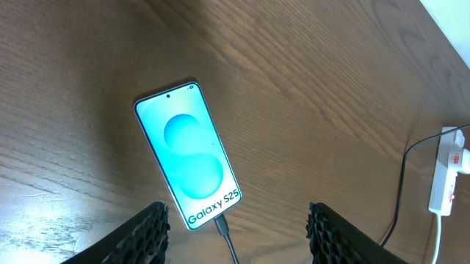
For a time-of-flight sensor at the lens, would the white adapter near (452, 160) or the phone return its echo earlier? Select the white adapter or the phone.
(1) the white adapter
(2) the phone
2
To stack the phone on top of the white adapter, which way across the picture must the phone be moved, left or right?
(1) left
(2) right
2
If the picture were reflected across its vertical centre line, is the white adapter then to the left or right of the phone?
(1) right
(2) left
2
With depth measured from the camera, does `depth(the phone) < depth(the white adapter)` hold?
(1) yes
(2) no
1
